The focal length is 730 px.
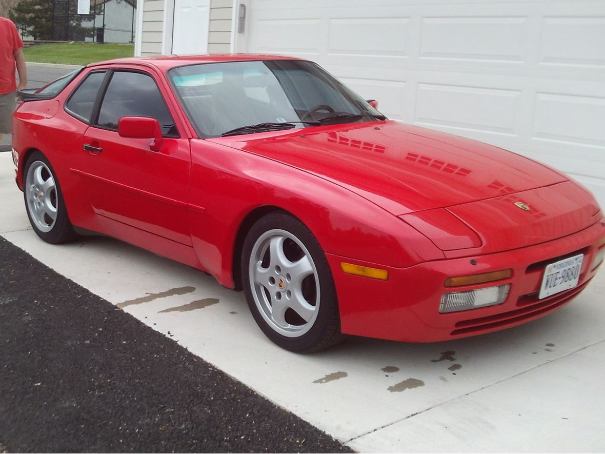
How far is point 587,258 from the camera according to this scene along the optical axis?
135 inches

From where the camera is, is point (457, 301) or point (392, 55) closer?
point (457, 301)

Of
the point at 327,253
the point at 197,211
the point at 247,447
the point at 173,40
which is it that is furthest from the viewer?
the point at 173,40

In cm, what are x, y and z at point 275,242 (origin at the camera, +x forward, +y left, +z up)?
(344, 13, -7)

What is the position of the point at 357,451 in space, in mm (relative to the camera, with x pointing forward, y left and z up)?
(2645, -200, -817)

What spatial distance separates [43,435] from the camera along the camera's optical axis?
8.91 ft

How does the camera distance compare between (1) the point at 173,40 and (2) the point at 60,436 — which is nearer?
(2) the point at 60,436

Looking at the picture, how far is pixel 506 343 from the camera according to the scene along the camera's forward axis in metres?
3.58

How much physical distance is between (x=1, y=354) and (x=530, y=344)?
2548mm

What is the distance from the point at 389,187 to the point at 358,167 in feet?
0.90

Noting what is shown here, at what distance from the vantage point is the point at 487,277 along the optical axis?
2.96 meters

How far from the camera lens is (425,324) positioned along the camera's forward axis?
9.88 ft

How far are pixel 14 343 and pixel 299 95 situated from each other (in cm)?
211

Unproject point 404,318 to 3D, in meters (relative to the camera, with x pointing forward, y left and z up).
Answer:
(3.02, -0.43, -0.38)

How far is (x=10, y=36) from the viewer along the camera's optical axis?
7.29 meters

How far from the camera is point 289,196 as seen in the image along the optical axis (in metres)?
3.29

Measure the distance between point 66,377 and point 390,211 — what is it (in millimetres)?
1585

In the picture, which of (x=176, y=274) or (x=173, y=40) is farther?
(x=173, y=40)

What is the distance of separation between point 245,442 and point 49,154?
3.06 m

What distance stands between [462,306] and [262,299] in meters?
1.06

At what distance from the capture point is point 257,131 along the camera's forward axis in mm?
4016

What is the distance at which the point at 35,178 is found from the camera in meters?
5.26

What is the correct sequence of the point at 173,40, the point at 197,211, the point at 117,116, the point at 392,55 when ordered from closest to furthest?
the point at 197,211
the point at 117,116
the point at 392,55
the point at 173,40
